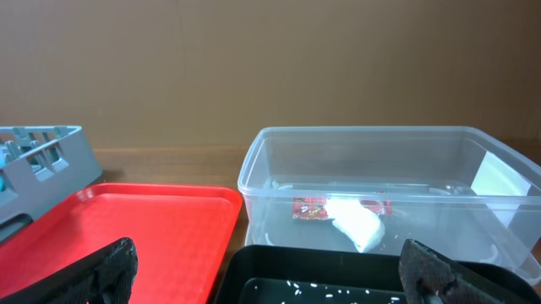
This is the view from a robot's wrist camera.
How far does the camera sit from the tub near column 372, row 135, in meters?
Approximately 0.412 meters.
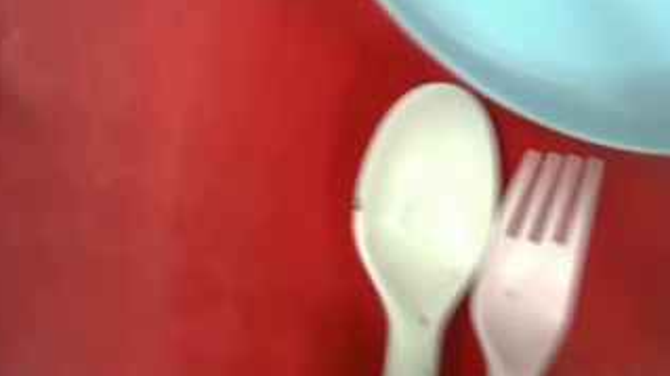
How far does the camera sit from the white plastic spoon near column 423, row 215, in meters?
Approximately 0.158 meters.
